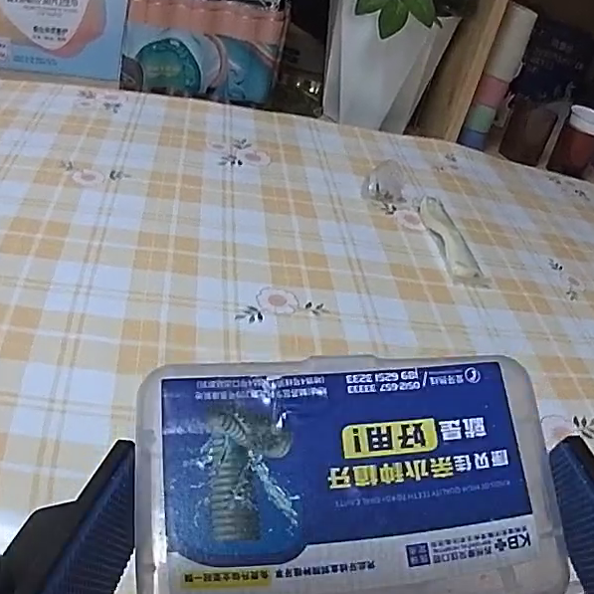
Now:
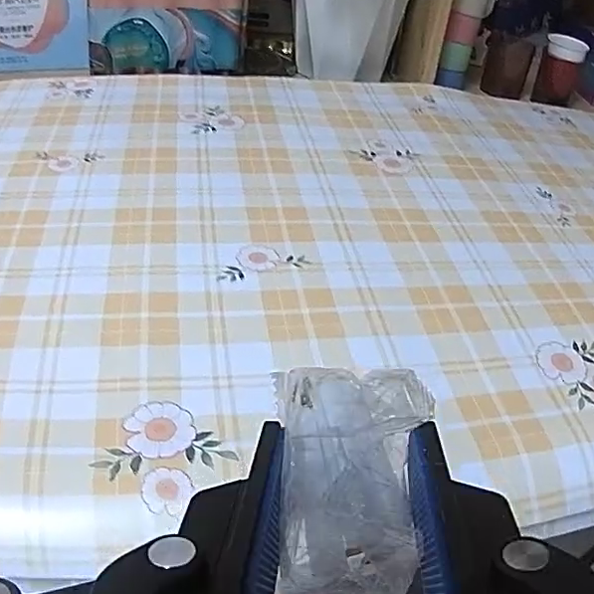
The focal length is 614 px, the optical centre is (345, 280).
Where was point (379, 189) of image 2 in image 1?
[398, 244]
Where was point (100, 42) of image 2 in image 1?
[134, 57]
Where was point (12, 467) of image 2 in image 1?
[18, 484]
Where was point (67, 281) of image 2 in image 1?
[85, 299]
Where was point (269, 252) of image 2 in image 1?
[288, 296]
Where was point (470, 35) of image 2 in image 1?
[496, 97]
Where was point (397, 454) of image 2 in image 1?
moved
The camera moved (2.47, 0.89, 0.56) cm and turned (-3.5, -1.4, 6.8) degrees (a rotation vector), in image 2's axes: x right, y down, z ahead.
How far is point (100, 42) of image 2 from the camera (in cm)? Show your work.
Same point in image 1: (134, 57)
Lens distortion: too large to triangulate
Depth ≈ 67.4 cm
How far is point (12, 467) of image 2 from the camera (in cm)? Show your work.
Same point in image 1: (18, 484)
Lens distortion: too large to triangulate
Depth ≈ 27.3 cm
